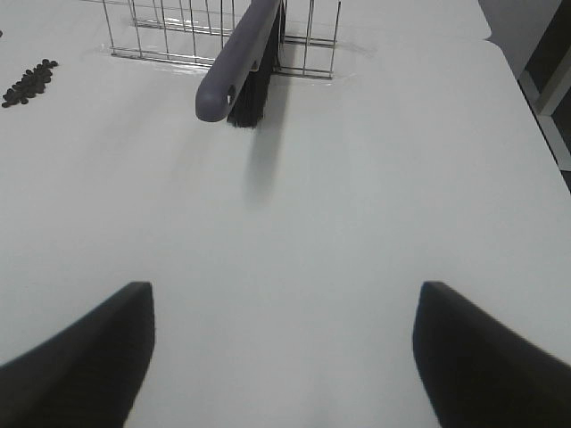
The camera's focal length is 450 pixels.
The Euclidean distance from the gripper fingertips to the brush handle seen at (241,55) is 0.328 m.
